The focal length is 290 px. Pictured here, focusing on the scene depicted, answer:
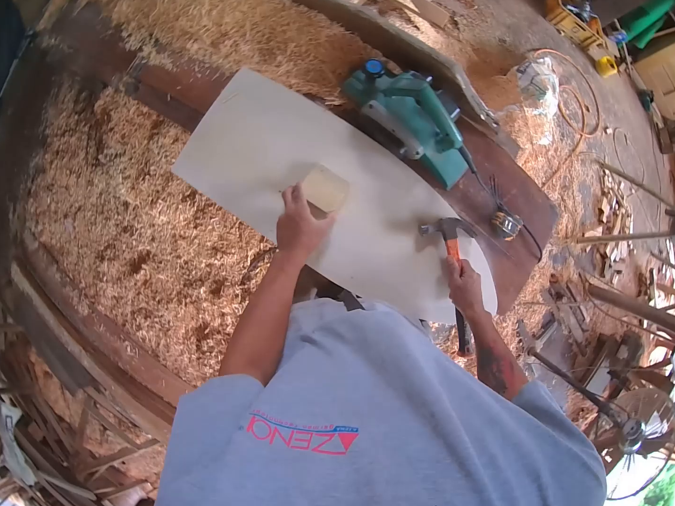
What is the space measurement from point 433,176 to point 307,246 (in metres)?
0.32

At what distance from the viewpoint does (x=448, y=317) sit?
24.59 inches

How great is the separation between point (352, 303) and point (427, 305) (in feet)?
0.66

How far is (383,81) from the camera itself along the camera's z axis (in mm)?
524

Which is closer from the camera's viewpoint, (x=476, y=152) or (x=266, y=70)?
(x=266, y=70)

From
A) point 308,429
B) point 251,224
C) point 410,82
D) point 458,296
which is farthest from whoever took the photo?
point 251,224

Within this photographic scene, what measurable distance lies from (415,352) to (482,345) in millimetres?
235

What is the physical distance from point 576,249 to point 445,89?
150.2cm

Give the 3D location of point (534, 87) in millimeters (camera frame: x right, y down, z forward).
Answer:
(1061, -877, 1099)

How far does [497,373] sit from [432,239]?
0.32 m

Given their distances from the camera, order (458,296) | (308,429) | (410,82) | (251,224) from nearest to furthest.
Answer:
1. (308,429)
2. (410,82)
3. (458,296)
4. (251,224)

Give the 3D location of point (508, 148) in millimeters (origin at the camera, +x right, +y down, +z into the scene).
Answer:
(439, -266, 618)

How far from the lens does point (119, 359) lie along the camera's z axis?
124.6 cm

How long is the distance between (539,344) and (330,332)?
164.4 centimetres

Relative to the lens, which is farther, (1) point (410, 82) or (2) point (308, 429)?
(1) point (410, 82)

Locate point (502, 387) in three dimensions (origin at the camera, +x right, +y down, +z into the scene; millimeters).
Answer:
(286, 229, 403)

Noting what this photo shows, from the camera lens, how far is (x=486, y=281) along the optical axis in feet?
2.08

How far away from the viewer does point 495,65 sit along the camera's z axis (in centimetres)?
123.7

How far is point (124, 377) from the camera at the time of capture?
4.135 feet

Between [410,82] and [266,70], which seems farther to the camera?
[266,70]

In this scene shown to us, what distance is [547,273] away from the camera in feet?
4.49

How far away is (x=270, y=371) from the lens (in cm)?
37.4

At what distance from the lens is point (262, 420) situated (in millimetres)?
241
